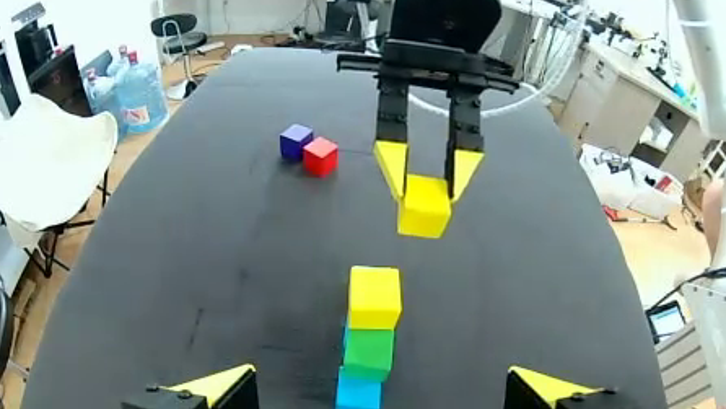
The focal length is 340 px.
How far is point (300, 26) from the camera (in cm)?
260.2
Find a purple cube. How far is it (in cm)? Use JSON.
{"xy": [297, 134], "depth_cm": 39.2}
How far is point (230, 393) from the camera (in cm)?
8.4
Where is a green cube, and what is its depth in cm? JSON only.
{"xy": [370, 346], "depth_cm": 21.6}
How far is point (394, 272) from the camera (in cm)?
22.0
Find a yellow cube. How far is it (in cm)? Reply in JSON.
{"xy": [373, 284], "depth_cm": 21.3}
